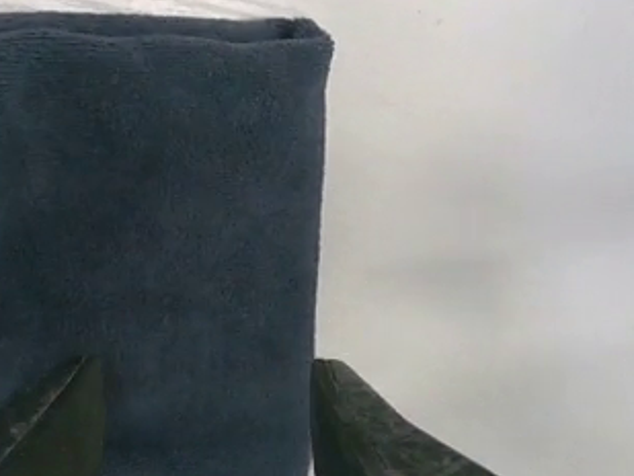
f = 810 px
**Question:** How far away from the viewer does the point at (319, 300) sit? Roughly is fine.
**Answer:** 28cm

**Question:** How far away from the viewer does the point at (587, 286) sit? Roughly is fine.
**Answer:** 38cm

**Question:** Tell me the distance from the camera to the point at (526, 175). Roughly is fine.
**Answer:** 34cm

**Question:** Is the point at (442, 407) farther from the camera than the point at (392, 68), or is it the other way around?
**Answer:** The point at (442, 407)

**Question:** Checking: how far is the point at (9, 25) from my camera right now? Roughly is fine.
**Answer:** 19cm

